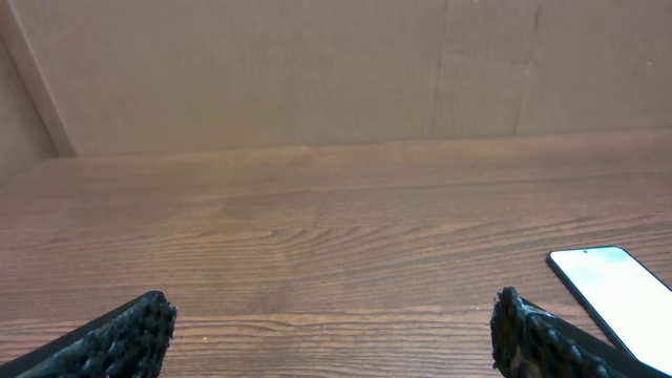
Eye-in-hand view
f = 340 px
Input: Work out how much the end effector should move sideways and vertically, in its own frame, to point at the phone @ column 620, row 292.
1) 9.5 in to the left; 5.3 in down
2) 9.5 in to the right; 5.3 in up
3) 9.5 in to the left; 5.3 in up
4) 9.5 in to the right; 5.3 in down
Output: 4
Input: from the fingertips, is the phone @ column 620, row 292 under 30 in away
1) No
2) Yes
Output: 2
